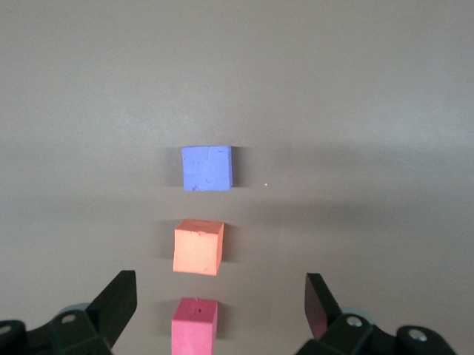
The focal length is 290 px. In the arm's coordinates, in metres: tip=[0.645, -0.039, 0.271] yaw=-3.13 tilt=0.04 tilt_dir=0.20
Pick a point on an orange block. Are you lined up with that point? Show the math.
Orange block: at (198, 248)
Going straight down, the gripper lands at: (240, 204)
Error right in the image ≈ -0.057 m
Error up in the image ≈ -0.049 m
Image right, in the arm's axes = (cos(yaw), sin(yaw)) = (cos(-3.13), sin(-3.13)) = (-1.000, -0.012)
Image up, in the arm's axes = (-sin(yaw), cos(yaw)) = (0.012, -1.000)
Move = error right × image right + error up × image up = -0.057 × (-1.000, -0.012) + (-0.049) × (0.012, -1.000) = (0.056, 0.050) m
Target = tip + move = (0.645, -0.039) + (0.056, 0.050) = (0.701, 0.011) m
Length of the move = √(0.056² + 0.050²) = 0.075 m
Lined up (within 0.02 m)? 0.075 ≥ 0.02, so no
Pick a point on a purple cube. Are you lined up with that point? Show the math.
Purple cube: at (206, 168)
Going straight down, the gripper lands at: (240, 204)
Error right in the image ≈ -0.041 m
Error up in the image ≈ 0.059 m
Image right, in the arm's axes = (cos(yaw), sin(yaw)) = (cos(-3.13), sin(-3.13)) = (-1.000, -0.012)
Image up, in the arm's axes = (-sin(yaw), cos(yaw)) = (0.012, -1.000)
Move = error right × image right + error up × image up = -0.041 × (-1.000, -0.012) + 0.059 × (0.012, -1.000) = (0.042, -0.059) m
Target = tip + move = (0.645, -0.039) + (0.042, -0.059) = (0.687, -0.098) m
Length of the move = √(0.042² + (-0.059)²) = 0.072 m
Lined up (within 0.02 m)? 0.072 ≥ 0.02, so no
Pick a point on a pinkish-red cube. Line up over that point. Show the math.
Pinkish-red cube: at (195, 330)
Going straight down, the gripper lands at: (240, 204)
Error right in the image ≈ -0.067 m
Error up in the image ≈ -0.174 m
Image right, in the arm's axes = (cos(yaw), sin(yaw)) = (cos(-3.13), sin(-3.13)) = (-1.000, -0.012)
Image up, in the arm's axes = (-sin(yaw), cos(yaw)) = (0.012, -1.000)
Move = error right × image right + error up × image up = -0.067 × (-1.000, -0.012) + (-0.174) × (0.012, -1.000) = (0.065, 0.175) m
Target = tip + move = (0.645, -0.039) + (0.065, 0.175) = (0.710, 0.136) m
Length of the move = √(0.065² + 0.175²) = 0.187 m
Lined up already (within 0.02 m)? 0.187 ≥ 0.02, so no
